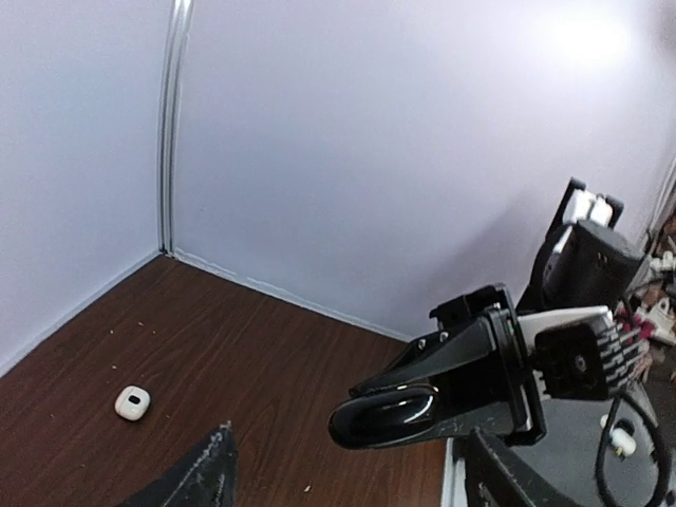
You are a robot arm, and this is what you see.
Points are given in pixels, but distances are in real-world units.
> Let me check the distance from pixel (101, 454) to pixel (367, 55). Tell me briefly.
The straight-line distance between pixel (101, 454) and pixel (367, 55) is 744 mm.
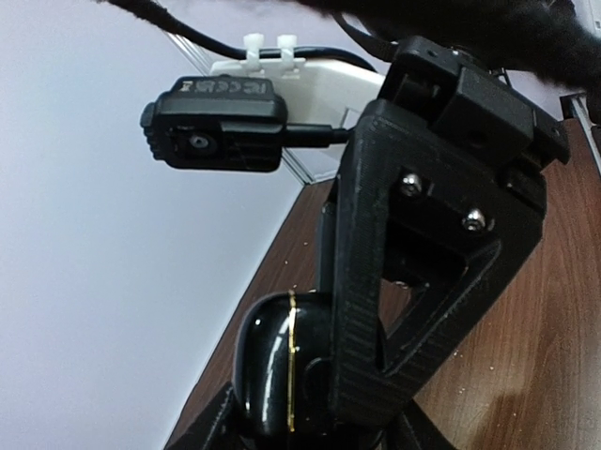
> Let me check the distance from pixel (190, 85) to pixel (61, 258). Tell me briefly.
The straight-line distance between pixel (190, 85) and pixel (61, 258) is 569 mm.
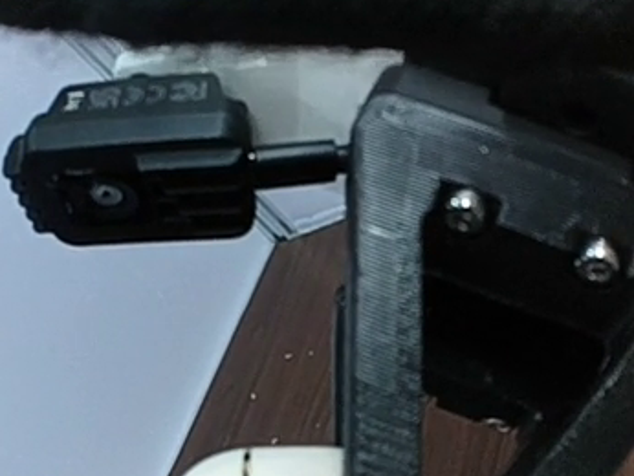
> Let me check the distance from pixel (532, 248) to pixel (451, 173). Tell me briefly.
The straight-line distance between pixel (532, 248) and pixel (451, 173) is 17 mm.
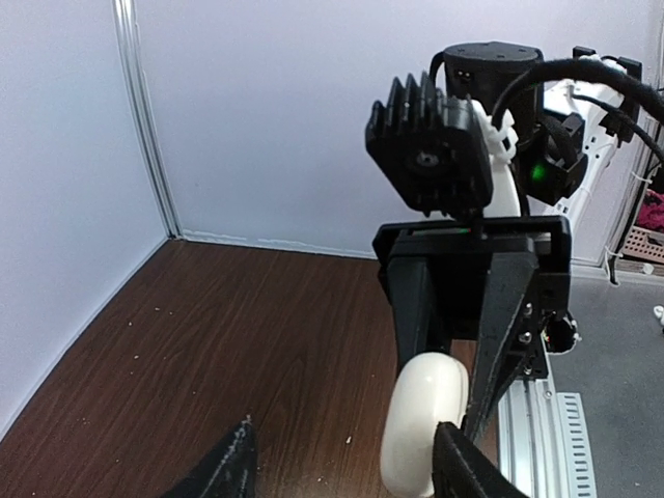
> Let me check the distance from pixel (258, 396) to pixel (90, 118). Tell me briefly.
The straight-line distance between pixel (258, 396) and pixel (90, 118) is 601 mm.
